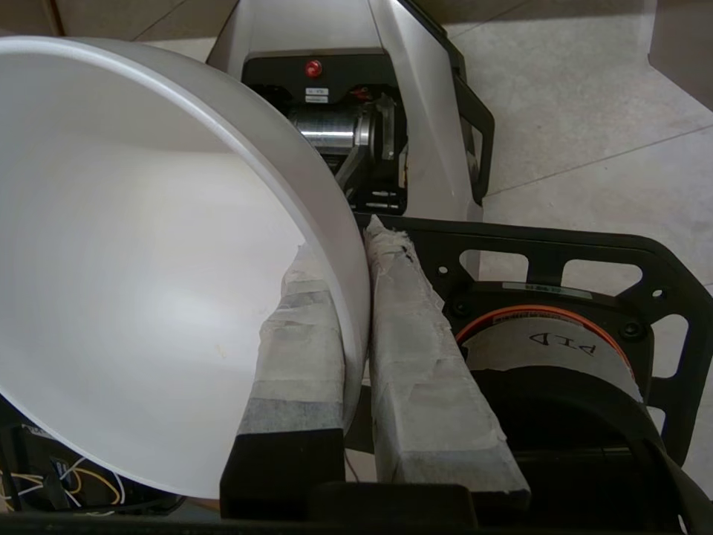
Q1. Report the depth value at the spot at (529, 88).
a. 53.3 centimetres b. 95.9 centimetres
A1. b. 95.9 centimetres

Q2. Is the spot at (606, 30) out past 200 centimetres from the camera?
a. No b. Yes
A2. a. No

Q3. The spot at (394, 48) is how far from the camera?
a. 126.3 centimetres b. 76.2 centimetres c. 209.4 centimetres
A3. b. 76.2 centimetres

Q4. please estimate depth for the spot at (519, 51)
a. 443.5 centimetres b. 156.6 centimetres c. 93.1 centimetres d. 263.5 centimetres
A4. c. 93.1 centimetres

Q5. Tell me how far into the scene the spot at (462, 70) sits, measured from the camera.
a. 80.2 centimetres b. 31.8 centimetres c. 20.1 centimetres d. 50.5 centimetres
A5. a. 80.2 centimetres

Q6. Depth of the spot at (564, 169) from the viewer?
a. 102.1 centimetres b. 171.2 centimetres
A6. a. 102.1 centimetres

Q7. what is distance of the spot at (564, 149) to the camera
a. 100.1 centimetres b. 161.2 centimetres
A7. a. 100.1 centimetres

